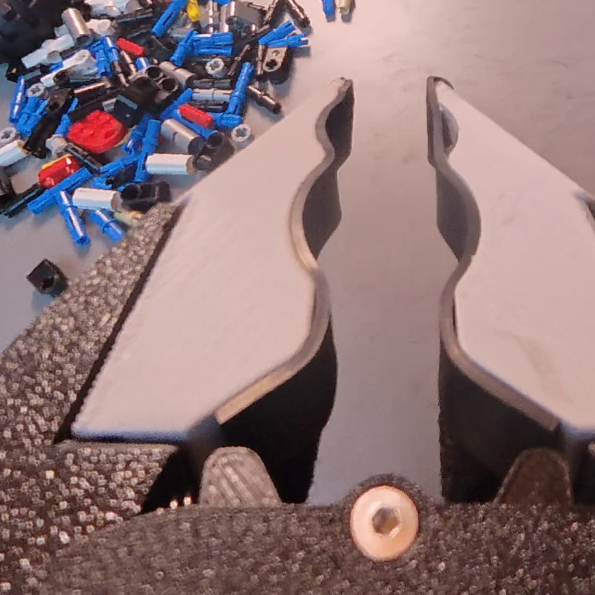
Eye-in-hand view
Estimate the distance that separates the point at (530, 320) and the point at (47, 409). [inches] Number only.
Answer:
2.3
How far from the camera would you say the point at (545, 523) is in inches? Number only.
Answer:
2.2
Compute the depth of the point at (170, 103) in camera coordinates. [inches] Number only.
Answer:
9.0
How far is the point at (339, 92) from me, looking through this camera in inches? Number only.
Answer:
4.9
